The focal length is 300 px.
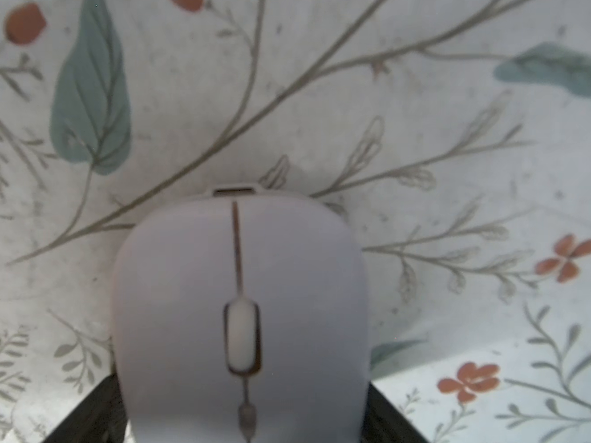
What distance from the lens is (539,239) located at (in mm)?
94

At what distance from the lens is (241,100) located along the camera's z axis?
6.3 centimetres

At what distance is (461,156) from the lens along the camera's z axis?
0.260ft

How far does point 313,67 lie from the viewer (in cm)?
6.4

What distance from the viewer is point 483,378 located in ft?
0.38

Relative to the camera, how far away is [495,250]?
0.09m

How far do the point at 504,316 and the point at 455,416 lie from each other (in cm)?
4.3

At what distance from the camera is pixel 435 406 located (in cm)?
11.8

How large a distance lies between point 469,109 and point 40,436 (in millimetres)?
159

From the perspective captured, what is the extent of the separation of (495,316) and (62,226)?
0.411 ft

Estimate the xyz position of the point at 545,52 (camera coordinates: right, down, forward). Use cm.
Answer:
(5.1, -3.3, 7.3)

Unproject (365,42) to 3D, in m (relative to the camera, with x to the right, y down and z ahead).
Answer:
(0.013, -0.034, 0.064)

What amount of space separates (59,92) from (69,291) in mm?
49

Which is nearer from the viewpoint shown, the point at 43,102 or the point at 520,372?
the point at 43,102

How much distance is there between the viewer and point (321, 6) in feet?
0.20

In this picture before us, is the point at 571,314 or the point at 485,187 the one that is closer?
the point at 485,187

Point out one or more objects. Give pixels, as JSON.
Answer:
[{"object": "rounded white plastic mouse", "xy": [240, 328]}]

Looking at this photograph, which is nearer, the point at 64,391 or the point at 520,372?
the point at 64,391
